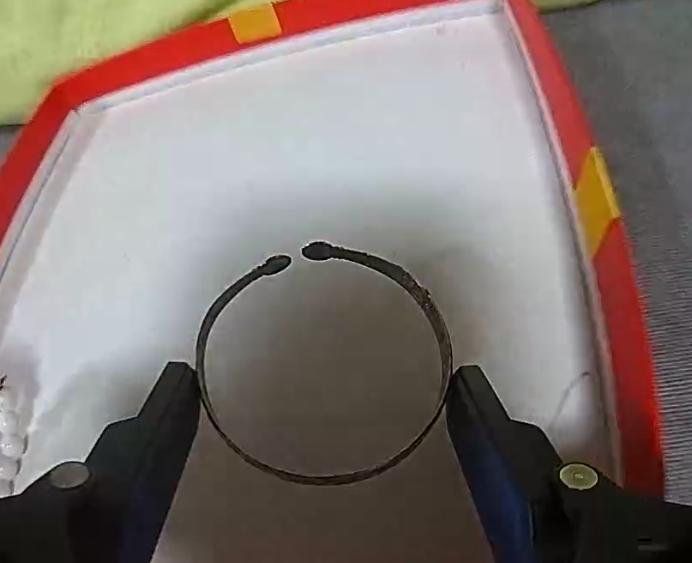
**Question:** Estimate depth: the spot at (547, 225). Roughly is fine.
**Answer:** Around 159 mm.

**Question:** depth from camera for the spot at (78, 195)
Roughly is fine.
**Answer:** Around 240 mm.

**Question:** Depth estimate for the spot at (610, 75), please. Roughly is fine.
**Answer:** Around 191 mm.

**Question:** does the spot at (4, 67) sit closer to the lens than the spot at (372, 285) does
**Answer:** No.

**Question:** What distance is the spot at (358, 556) from the camera at? Roughly is fine.
**Answer:** Around 125 mm.

**Question:** Find out if the spot at (391, 483) is farther than 300 mm from the camera
**Answer:** No.

